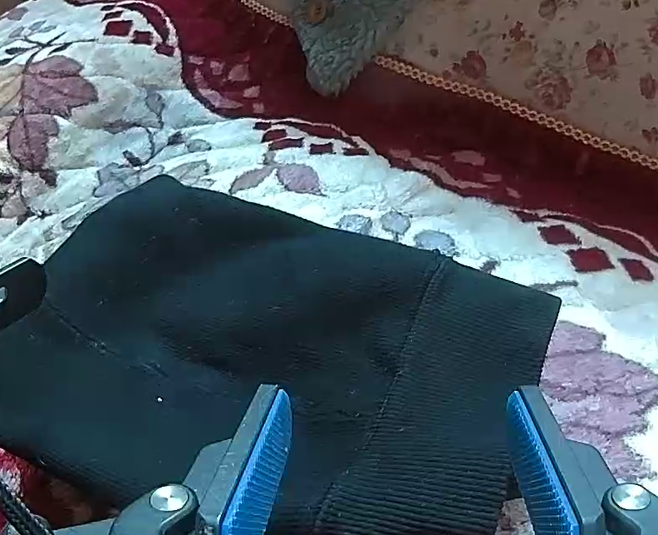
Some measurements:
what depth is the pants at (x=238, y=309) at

It's roughly 20.8 centimetres from the lens.

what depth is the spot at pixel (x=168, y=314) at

It's roughly 21.5 centimetres from the lens.

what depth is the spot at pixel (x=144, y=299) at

It's roughly 21.9 centimetres from the lens.

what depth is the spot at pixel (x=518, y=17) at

It's roughly 36.8 centimetres from the lens.

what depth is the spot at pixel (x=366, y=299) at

It's roughly 19.6 centimetres from the lens.

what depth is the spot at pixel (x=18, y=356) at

It's roughly 19.3 centimetres from the lens.

